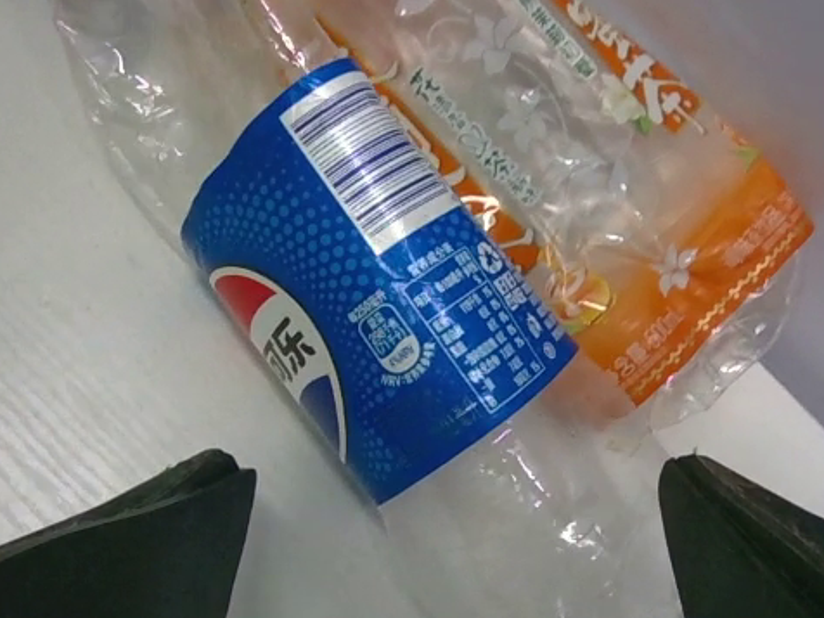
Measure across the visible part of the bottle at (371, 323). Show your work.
Physical size ≈ 5.1 cm
Edges: (284, 384), (488, 243)
Size in pixels = √((488 - 284)² + (384 - 243)²) = 248 px
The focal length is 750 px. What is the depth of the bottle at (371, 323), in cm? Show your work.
Depth = focal length × physical size / size in pixels = 750 × 5.1 / 248 = 15.4 cm
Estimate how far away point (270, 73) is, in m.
0.194
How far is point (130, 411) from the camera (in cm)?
17.7
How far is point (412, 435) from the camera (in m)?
0.145
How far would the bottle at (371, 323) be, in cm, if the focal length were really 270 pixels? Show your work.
Depth = focal length × physical size / size in pixels = 270 × 5.1 / 248 = 5.6 cm
